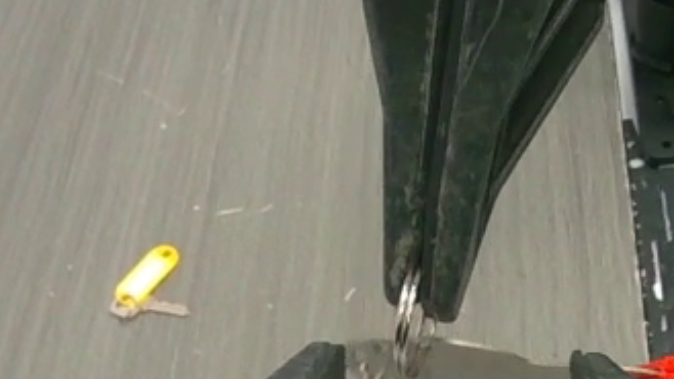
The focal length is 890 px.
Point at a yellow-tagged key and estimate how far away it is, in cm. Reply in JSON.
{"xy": [150, 271], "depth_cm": 57.2}
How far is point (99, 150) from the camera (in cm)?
64.7
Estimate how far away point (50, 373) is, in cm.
54.5
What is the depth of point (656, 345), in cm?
50.1
